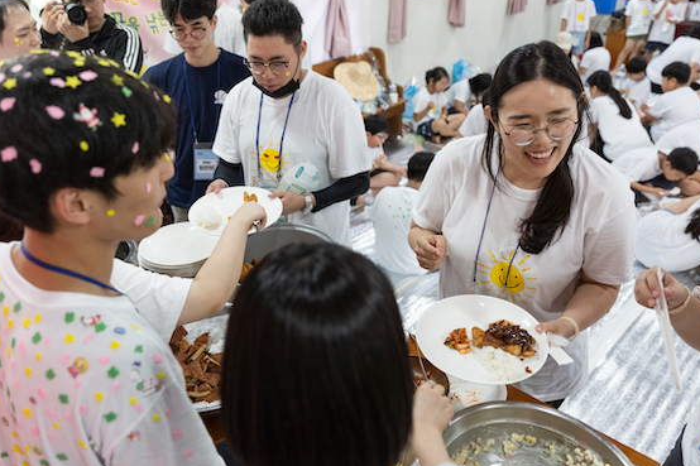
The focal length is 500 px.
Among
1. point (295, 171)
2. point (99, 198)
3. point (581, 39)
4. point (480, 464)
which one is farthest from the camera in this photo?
point (581, 39)

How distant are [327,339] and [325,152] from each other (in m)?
1.59

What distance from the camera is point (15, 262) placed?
0.79 metres

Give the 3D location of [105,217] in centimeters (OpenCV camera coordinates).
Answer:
(-38, -2, 75)

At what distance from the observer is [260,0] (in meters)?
1.86

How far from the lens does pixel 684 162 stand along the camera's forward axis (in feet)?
14.1

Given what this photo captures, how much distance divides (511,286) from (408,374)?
98 cm

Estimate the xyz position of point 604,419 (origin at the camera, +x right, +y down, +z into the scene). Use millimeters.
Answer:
(1279, 940, 2604)

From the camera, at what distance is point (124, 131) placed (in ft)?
2.31

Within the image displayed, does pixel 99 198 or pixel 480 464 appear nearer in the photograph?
pixel 99 198

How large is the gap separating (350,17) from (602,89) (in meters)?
2.78

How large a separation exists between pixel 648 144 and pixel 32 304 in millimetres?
5368

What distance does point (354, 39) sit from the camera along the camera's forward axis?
5.84 metres

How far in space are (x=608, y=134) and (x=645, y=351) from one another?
262 cm

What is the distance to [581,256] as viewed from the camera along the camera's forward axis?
1.51m

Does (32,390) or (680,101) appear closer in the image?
(32,390)

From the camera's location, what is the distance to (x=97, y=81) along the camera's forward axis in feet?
2.28

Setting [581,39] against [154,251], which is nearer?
[154,251]

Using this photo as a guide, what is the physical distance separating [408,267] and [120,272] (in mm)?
2659

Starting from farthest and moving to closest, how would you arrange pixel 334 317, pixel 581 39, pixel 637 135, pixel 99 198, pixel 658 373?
pixel 581 39
pixel 637 135
pixel 658 373
pixel 99 198
pixel 334 317

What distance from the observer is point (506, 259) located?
1556 mm

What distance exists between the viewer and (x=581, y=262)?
5.01 ft

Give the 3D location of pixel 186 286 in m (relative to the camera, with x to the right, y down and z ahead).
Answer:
(-0.37, 0.12, 1.12)
